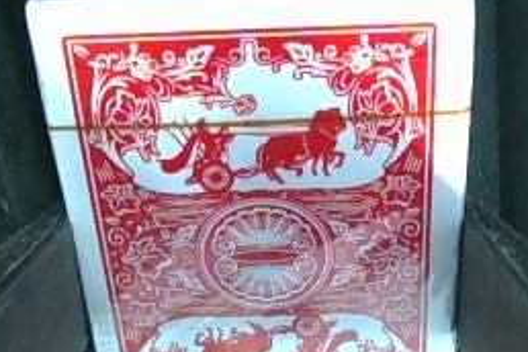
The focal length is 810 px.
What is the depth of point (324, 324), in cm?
13.8
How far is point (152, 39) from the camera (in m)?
0.12
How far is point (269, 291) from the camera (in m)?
0.14
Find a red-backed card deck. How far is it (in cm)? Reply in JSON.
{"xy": [258, 121], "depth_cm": 12.2}
